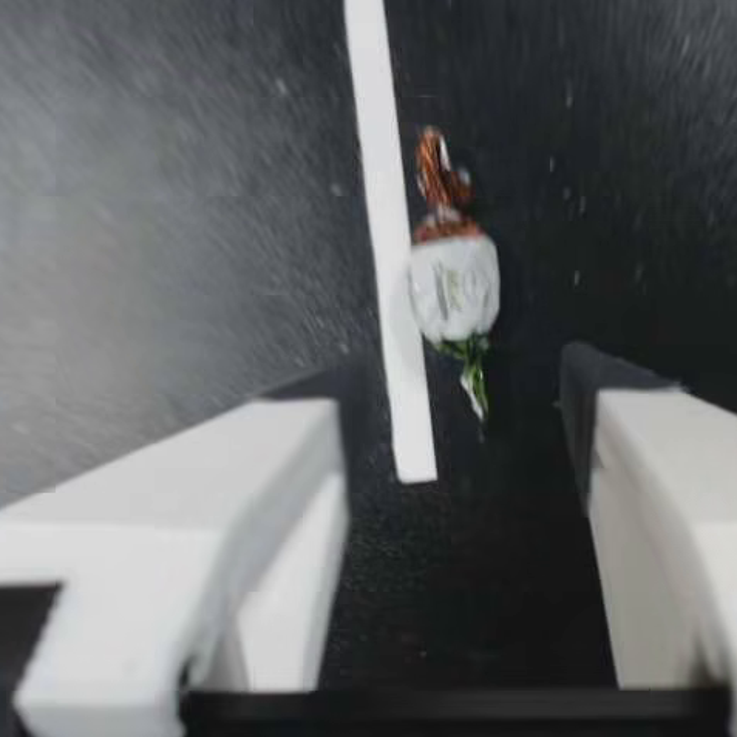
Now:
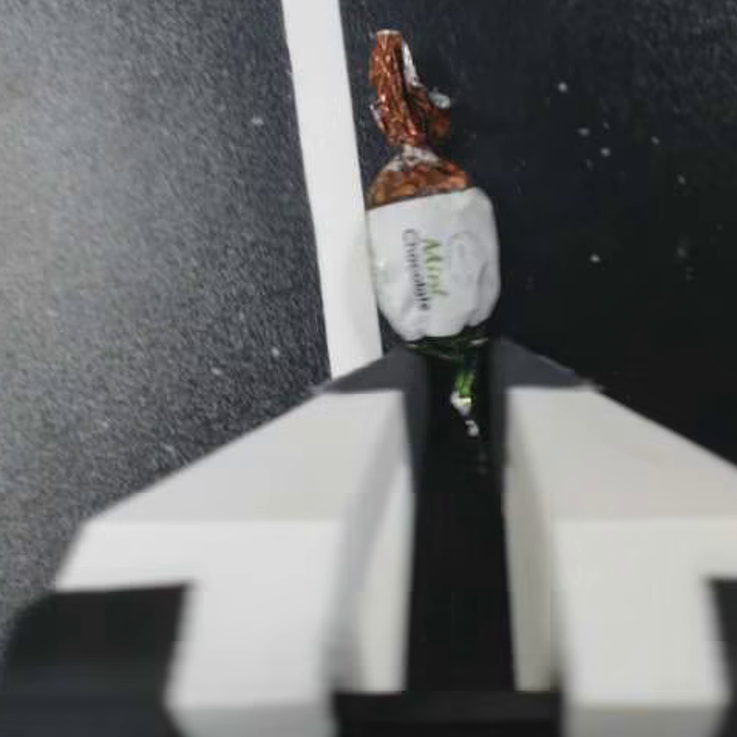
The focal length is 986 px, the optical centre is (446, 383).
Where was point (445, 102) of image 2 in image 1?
[469, 173]
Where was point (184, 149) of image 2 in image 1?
[285, 209]
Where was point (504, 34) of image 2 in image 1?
[510, 129]
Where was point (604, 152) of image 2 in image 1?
[582, 209]
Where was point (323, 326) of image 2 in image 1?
[381, 331]
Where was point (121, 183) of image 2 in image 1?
[239, 233]
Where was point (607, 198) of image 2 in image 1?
[584, 238]
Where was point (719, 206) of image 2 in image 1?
[664, 243]
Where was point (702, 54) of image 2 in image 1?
[648, 141]
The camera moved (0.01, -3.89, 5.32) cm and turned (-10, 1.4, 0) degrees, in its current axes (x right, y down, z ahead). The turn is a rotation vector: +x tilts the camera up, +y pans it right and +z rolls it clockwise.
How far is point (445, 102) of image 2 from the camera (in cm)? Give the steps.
In image 1: (469, 173)
Lens distortion: small
Corrected for the turn = (469, 173) rotated by (10, -1.4, 0) degrees = (445, -16)
Disparity in y = -16 − 102 = -118 px
Pixels from centre = -16 − 383 = -399 px
Depth = (focal length × move down − pixels from centre × move ahead) / disparity = (986 × (-3.89) − (-399) × 5.32) / (-118) = (-3835.54 − (-2122.68)) / (-118) = -1712.86 / (-118) = 14.5 cm
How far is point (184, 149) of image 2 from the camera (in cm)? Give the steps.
In image 1: (285, 209)
Lens distortion: small
Corrected for the turn = (285, 209) rotated by (10, -1.4, 0) degrees = (252, 23)
Disparity in y = 23 − 149 = -126 px
Pixels from centre = 23 − 383 = -360 px
Depth = (focal length × move down − pixels from centre × move ahead) / disparity = (986 × (-3.89) − (-360) × 5.32) / (-126) = (-3835.54 − (-1915.2)) / (-126) = -1920.34 / (-126) = 15.2 cm
